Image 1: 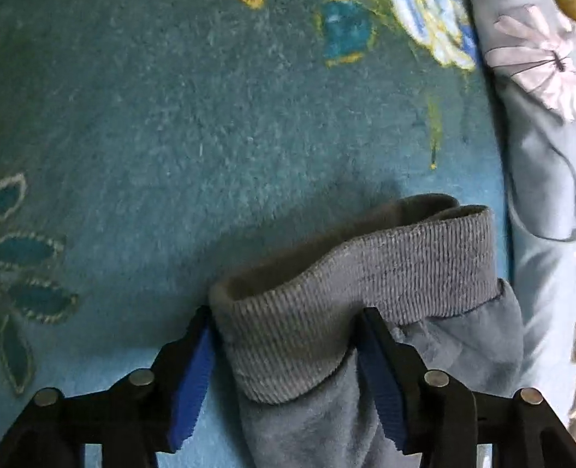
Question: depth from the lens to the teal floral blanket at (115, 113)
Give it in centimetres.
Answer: 10.0 cm

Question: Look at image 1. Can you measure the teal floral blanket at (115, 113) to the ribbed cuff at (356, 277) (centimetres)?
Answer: 10.7 cm

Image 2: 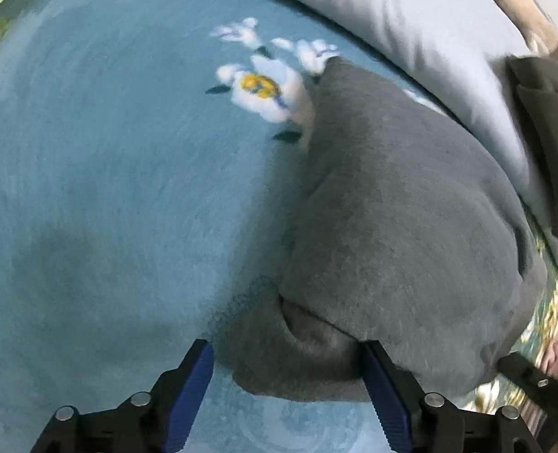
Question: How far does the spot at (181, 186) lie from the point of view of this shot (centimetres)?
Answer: 14.3 cm

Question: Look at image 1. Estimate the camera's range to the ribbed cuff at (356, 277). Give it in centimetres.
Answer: 12.6 cm

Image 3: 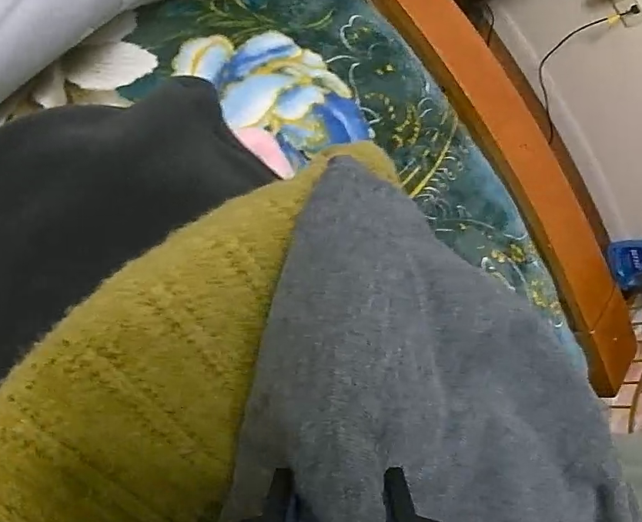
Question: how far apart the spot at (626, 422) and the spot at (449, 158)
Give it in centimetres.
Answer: 97.3 cm

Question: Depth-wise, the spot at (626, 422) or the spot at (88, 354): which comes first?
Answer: the spot at (88, 354)

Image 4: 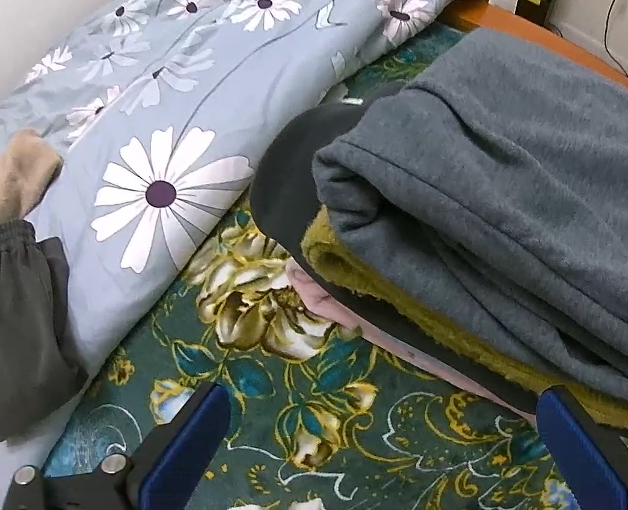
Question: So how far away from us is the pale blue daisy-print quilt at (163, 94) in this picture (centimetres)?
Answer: 48.0 cm

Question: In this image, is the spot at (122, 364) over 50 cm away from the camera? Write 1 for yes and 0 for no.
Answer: 0

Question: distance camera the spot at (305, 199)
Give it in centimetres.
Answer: 26.5 cm

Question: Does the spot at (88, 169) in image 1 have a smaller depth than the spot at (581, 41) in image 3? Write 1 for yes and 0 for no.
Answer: 1

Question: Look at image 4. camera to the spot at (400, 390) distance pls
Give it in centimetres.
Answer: 31.9 cm

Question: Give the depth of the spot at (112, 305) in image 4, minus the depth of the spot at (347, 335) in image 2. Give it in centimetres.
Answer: 27.3 cm

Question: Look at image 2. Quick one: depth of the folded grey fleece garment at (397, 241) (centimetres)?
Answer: 11.6 cm

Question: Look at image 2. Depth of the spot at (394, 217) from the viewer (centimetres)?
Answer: 11.9 cm

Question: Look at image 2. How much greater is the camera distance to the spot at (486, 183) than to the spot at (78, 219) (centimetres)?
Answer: 3.6 cm

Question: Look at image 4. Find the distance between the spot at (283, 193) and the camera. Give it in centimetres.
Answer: 27.3 cm

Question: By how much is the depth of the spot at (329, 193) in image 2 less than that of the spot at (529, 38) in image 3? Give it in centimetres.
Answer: 114.0 cm

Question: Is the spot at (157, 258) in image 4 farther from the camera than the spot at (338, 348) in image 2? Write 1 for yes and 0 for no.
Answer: 1

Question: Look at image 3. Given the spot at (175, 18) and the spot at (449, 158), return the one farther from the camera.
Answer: the spot at (449, 158)

